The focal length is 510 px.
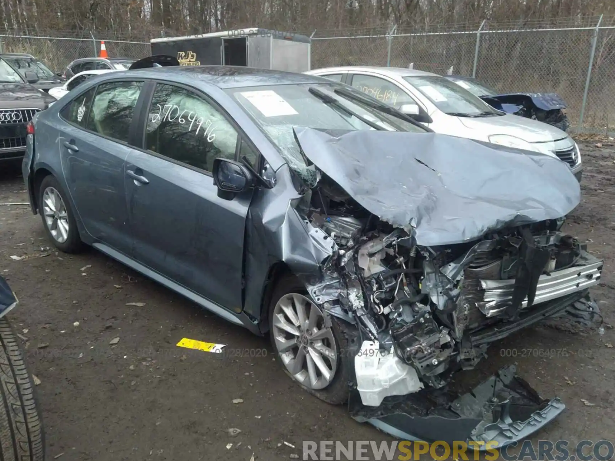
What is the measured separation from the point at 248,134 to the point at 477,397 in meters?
1.93

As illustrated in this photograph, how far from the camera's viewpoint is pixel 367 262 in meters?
2.61

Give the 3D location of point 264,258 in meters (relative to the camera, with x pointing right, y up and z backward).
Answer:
(-0.24, -0.16, -2.86)

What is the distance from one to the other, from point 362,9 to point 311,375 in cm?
2035

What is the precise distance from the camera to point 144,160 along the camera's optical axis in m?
3.57

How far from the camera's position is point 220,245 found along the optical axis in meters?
3.09

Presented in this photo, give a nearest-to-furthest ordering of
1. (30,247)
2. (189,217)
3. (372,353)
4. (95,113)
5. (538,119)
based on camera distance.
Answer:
1. (372,353)
2. (189,217)
3. (95,113)
4. (30,247)
5. (538,119)

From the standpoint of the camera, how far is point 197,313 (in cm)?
383

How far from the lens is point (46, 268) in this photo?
4.57 metres

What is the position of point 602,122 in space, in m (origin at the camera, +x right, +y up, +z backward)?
(6.96, 2.54, -12.04)

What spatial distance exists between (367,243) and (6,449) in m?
1.77

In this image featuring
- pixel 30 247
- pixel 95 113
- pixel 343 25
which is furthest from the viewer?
pixel 343 25

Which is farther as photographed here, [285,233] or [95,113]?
[95,113]

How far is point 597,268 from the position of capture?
121 inches

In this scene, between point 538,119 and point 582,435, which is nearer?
point 582,435

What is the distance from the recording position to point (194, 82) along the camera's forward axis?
3.48 m

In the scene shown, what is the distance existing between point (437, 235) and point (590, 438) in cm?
134

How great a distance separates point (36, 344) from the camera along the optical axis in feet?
11.3

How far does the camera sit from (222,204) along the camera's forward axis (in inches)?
120

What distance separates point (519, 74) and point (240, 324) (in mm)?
12492

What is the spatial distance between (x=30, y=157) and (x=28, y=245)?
88 centimetres

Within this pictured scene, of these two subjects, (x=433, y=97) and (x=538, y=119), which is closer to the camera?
(x=433, y=97)

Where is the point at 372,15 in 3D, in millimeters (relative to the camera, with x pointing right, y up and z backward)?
(2618, 8636, -20477)
